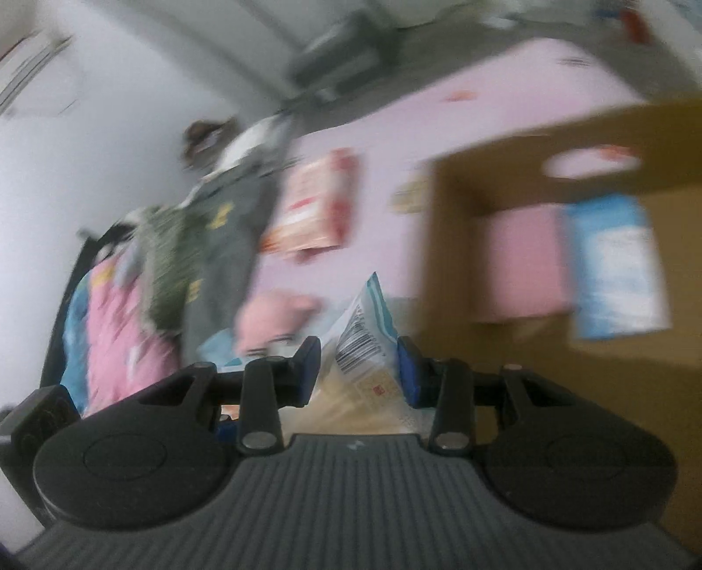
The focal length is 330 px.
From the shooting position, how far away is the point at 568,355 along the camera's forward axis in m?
0.24

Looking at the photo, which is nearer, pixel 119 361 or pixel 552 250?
pixel 552 250

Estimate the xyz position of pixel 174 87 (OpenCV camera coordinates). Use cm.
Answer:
(-159.2, -160.5, 221.1)

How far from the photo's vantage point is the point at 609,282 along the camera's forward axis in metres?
0.22

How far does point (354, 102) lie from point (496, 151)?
182.7 cm

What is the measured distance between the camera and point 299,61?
63.42 inches

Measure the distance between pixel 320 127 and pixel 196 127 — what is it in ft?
4.63

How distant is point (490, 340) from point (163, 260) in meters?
0.79

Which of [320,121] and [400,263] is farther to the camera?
[320,121]

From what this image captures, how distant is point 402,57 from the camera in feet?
5.58

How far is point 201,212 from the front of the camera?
984 millimetres

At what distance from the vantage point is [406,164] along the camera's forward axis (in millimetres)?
493

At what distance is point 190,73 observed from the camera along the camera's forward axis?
209.3 cm

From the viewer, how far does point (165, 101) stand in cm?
233.6

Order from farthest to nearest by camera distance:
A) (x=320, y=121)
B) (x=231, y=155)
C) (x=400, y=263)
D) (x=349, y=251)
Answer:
1. (x=320, y=121)
2. (x=231, y=155)
3. (x=349, y=251)
4. (x=400, y=263)

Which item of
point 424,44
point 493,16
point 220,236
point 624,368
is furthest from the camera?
point 424,44

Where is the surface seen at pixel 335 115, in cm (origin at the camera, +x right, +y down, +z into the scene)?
(-13.6, -97.5, 189.3)

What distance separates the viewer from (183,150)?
104.54 inches

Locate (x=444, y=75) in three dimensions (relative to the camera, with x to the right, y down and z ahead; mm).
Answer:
(435, -979, 1389)

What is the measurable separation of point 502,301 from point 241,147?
2.644 feet

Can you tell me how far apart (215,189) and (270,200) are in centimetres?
38.1

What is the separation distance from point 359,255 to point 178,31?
2964 millimetres

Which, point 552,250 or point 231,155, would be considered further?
point 231,155
